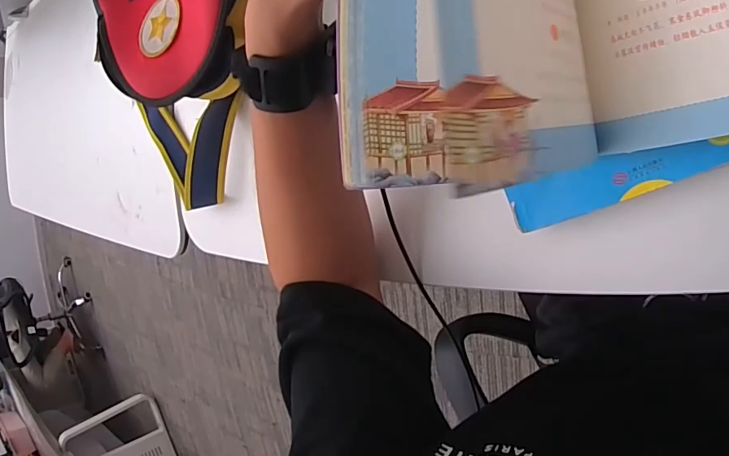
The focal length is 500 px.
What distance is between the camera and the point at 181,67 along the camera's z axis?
434mm

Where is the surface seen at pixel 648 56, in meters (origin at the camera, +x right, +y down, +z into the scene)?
(0.144, -0.087, 0.216)

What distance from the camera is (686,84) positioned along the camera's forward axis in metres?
0.203

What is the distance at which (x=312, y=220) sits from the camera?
12.96 inches

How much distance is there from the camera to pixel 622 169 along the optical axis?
0.272 m

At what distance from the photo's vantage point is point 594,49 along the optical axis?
24.4 centimetres

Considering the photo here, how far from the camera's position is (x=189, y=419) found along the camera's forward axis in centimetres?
250.0

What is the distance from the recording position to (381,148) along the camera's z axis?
0.642ft

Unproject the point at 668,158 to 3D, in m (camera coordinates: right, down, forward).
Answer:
(0.179, -0.037, 0.255)

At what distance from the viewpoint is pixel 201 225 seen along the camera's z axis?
607mm

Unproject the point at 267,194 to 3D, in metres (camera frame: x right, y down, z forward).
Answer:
(-0.066, -0.020, 0.333)

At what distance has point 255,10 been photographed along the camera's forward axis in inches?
9.08
